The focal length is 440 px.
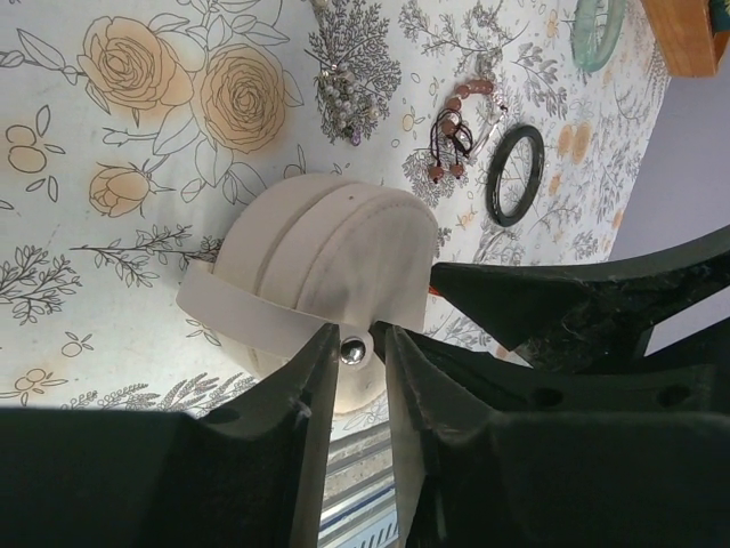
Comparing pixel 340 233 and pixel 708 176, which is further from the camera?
pixel 708 176

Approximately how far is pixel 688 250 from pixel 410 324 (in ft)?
0.369

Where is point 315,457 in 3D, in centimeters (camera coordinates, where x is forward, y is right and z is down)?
(8.0, -0.9, 3.2)

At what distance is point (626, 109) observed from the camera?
48.8cm

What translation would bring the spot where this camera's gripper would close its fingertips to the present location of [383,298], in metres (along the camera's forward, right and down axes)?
(0.035, 0.011, -0.011)

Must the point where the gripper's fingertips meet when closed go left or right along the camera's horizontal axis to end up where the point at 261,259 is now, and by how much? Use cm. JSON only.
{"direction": "left", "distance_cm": 3.4}

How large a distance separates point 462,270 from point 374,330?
55mm

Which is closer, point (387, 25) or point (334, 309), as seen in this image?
point (334, 309)

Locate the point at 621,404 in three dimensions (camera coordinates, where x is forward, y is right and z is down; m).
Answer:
(0.115, 0.066, 0.033)

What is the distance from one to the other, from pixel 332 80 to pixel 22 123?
4.61 inches

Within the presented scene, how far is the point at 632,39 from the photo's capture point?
435 millimetres

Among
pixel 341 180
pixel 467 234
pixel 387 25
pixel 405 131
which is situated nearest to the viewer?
pixel 341 180

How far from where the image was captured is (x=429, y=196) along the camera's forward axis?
0.274 metres

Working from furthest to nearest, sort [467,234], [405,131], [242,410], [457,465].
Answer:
[467,234]
[405,131]
[242,410]
[457,465]

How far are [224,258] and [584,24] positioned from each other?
1.127ft

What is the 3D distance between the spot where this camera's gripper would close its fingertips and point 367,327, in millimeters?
33

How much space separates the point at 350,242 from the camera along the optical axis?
0.158m

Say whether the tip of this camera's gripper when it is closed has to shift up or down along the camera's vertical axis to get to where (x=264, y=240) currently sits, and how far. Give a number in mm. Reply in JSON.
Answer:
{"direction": "up", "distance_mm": 33}

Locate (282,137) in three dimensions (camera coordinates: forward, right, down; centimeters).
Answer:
(18.7, -3.6, -6.0)

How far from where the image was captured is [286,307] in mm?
154

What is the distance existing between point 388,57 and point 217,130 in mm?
97

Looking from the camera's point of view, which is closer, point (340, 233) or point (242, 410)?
point (242, 410)

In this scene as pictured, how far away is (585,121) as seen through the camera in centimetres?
41.4

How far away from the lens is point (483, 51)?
0.877ft

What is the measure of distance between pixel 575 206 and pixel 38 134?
463 millimetres

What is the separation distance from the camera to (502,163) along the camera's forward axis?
1.018 ft

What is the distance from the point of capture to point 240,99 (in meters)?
0.168
